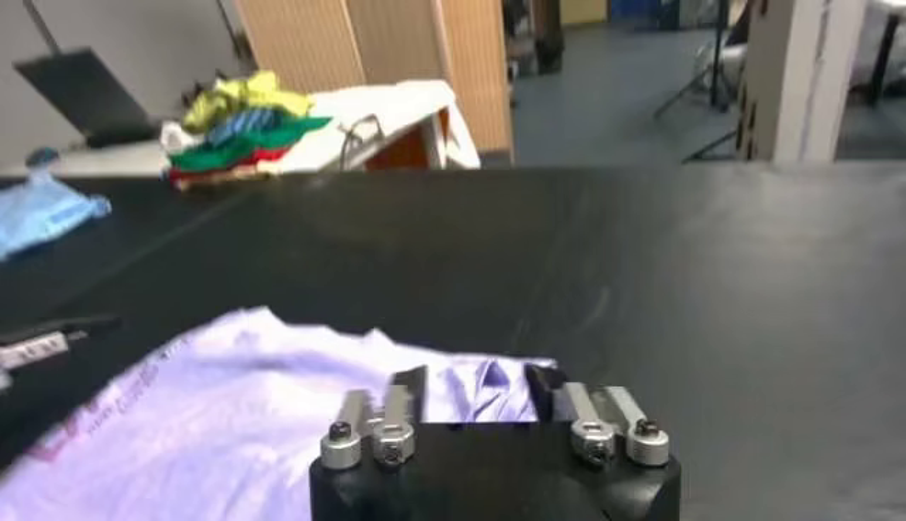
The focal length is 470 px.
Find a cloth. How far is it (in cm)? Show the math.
Position in the image: (237, 95)
Opposite edges: (190, 108), (294, 92)
Size in pixels = √((294 - 190)² + (108 - 92)²) = 105 px
Actual size ≈ 19.4 cm
Distance from the camera = focal length · actual size / size in pixels = 470 · 19.4 / 105 = 86.8 cm
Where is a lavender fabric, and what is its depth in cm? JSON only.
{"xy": [247, 431], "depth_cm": 27.3}
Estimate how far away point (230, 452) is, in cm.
26.0
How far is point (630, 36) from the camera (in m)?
5.247
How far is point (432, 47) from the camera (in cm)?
205.1
